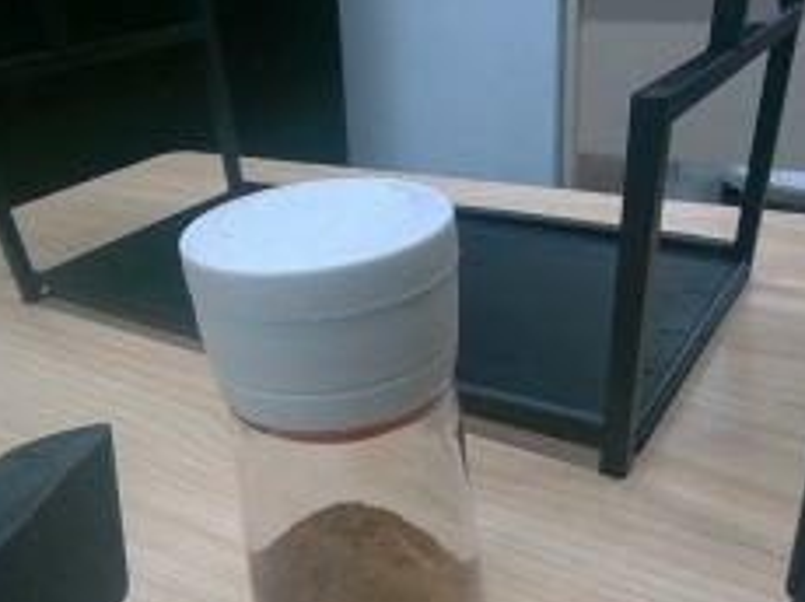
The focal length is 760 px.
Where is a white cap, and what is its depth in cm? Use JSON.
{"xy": [320, 257], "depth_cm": 15.4}
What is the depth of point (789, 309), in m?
0.43
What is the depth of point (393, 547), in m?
0.19
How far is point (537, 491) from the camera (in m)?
0.32
